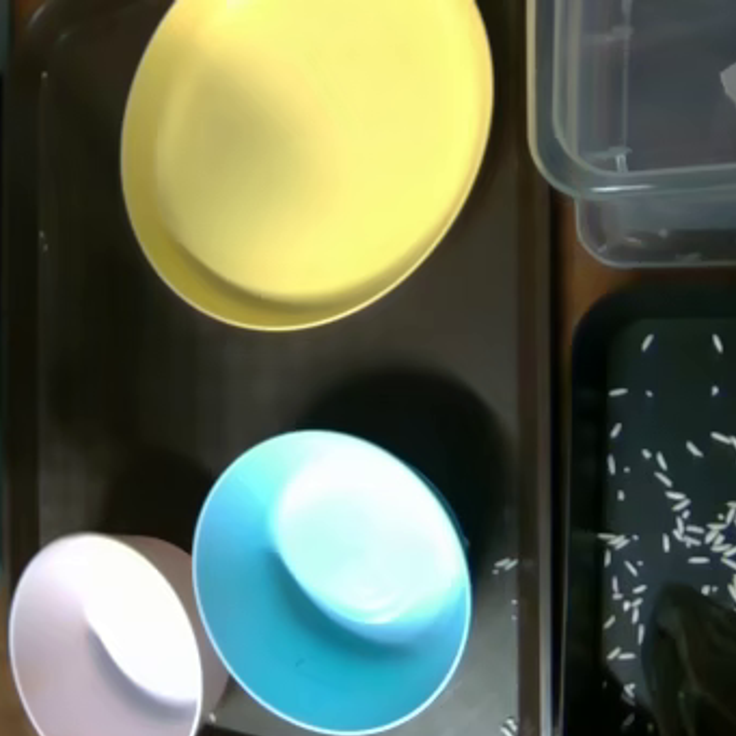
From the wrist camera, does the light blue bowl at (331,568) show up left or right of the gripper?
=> Right
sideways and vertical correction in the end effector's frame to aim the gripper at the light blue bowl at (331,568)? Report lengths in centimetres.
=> Right: 1.8 cm; down: 14.1 cm
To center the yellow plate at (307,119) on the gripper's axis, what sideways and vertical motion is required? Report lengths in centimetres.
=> Right: 0.7 cm; up: 4.8 cm
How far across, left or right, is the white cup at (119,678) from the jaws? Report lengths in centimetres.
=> Left: 9.4 cm
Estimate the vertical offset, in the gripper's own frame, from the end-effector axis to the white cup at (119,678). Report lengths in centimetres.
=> Down: 23.2 cm
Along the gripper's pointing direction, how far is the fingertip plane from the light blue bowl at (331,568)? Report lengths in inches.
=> ~7.4 in
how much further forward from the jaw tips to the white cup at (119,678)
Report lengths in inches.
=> ~8.1 in
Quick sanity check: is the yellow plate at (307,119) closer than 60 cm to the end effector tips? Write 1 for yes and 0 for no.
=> 1
